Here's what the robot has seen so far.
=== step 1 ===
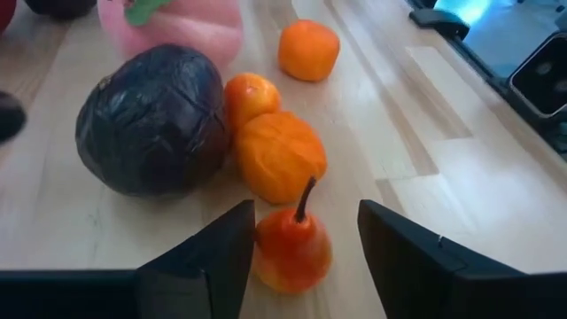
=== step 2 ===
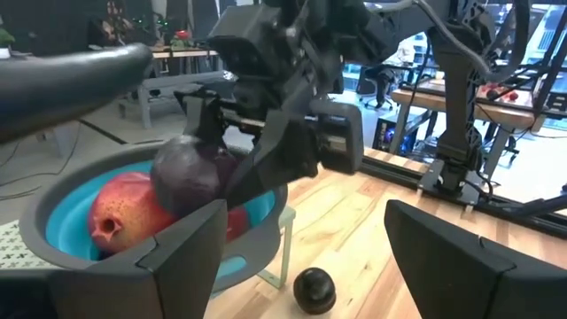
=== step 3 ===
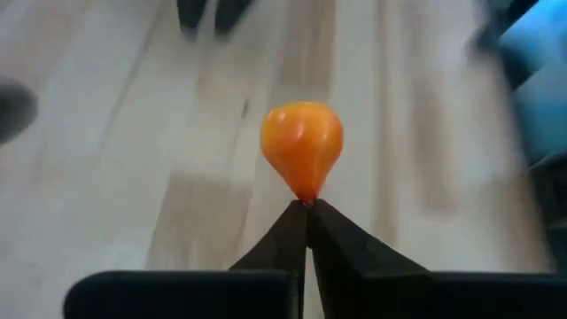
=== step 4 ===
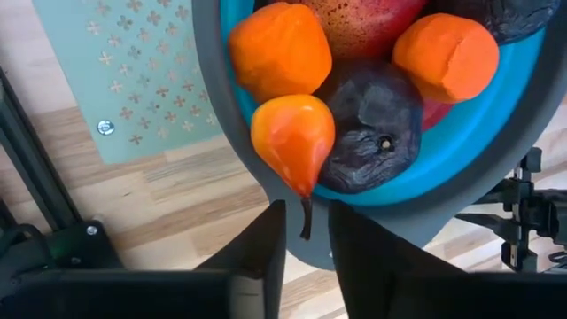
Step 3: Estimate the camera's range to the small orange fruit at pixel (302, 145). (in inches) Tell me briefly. 4.2 in.
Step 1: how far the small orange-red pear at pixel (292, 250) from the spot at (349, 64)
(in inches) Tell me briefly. Looks like 6.9 in.
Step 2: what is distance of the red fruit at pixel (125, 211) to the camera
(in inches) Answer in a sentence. It's roughly 8.8 in from the lens.
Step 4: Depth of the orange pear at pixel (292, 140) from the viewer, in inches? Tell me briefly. Somewhere near 4.0 in.
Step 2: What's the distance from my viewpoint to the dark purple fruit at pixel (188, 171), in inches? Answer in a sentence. That's 7.9 in.
